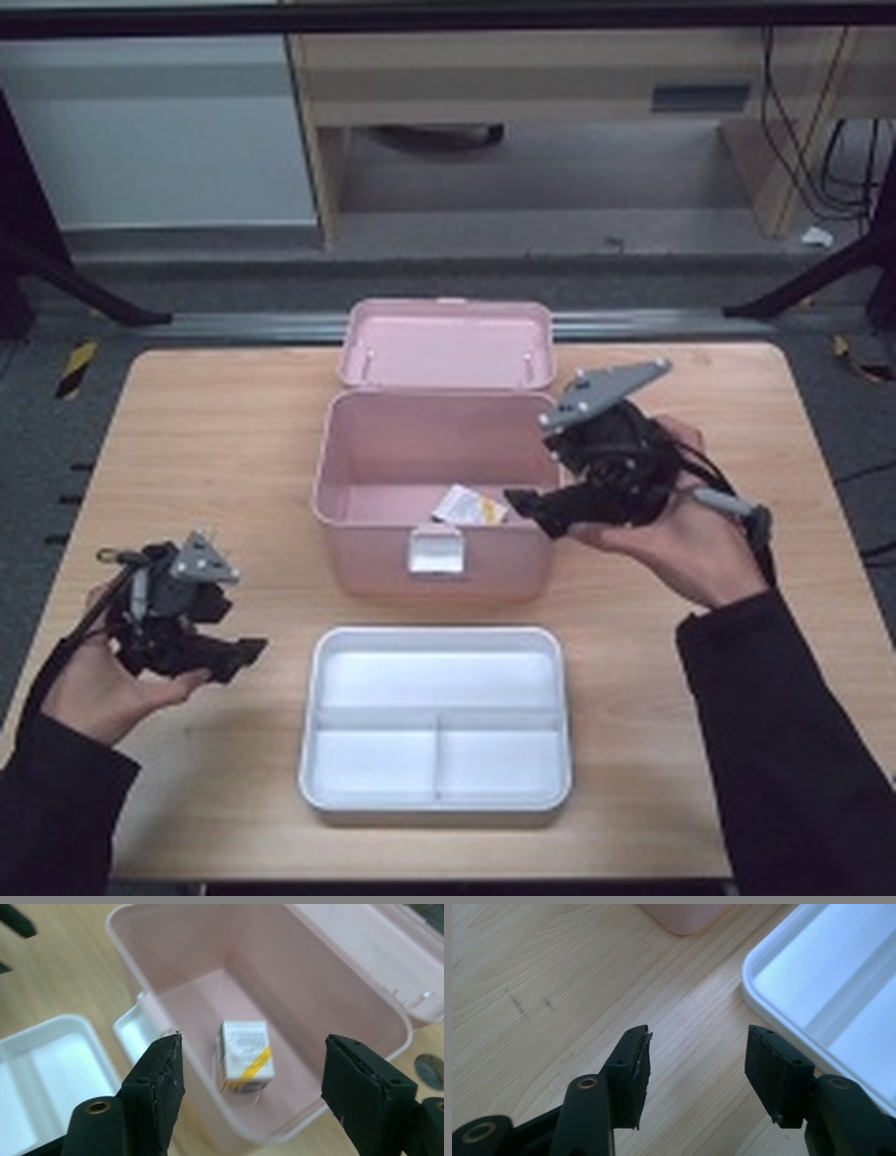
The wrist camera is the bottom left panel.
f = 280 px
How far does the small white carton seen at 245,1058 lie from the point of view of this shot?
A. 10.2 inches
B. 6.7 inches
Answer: A.
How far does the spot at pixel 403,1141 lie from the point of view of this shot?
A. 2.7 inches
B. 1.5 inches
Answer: A.
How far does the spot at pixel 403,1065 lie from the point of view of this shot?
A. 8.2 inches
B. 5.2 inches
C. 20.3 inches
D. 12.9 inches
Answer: D.
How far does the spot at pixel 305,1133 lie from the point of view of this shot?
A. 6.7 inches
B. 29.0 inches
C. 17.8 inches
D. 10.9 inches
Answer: D.
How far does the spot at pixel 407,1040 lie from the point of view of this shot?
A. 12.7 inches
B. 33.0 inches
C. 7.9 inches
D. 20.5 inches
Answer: C.
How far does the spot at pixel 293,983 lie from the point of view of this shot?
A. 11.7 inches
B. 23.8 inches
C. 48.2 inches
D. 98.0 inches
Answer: A.
